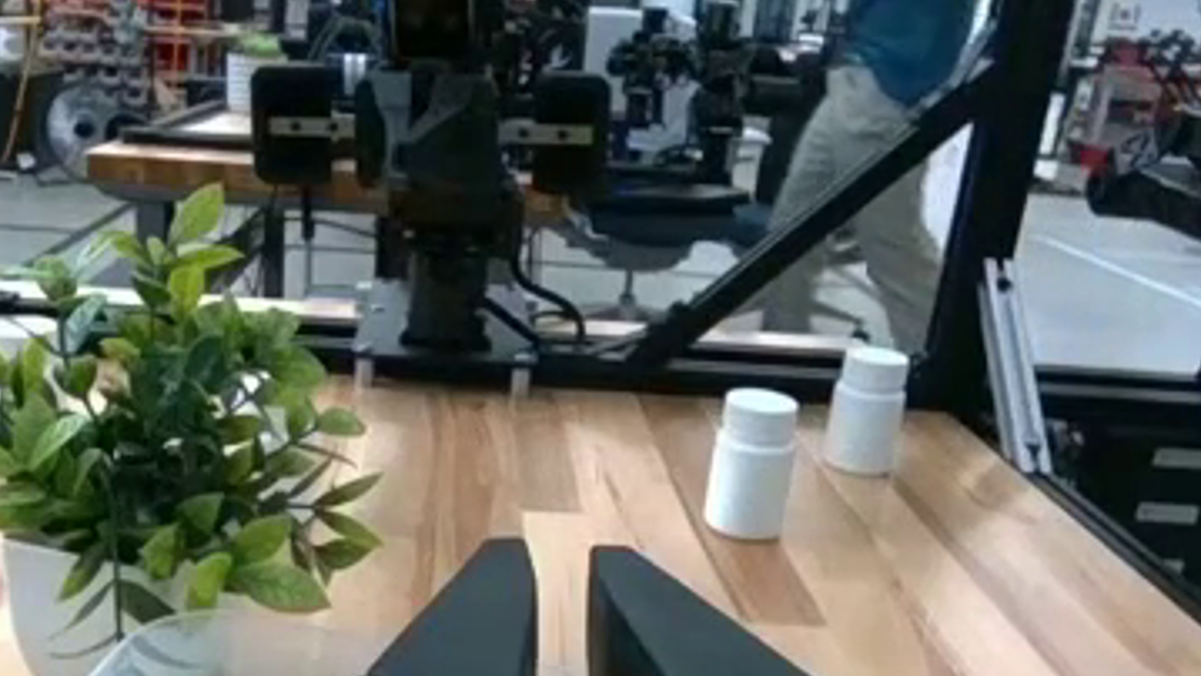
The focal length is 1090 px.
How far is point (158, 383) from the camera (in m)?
0.37
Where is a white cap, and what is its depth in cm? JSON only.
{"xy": [878, 369], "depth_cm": 63.1}
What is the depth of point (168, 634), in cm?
32.4
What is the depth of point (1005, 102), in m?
0.70
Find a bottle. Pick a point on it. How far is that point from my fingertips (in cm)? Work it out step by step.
Where the fingertips would meet: at (572, 603), depth: about 11.0 cm
Bottle: at (751, 460), depth: about 54.3 cm
Forward = object depth - fingertip depth = 54.3 - 11.0 = 43.3 cm
Right of the fingertips: about 12.9 cm
Down from the fingertips: about 0.4 cm
Distance = sqrt(forward^2 + right^2 + down^2) = sqrt(43.3^2 + 12.9^2 + 0.4^2) = 45.2 cm
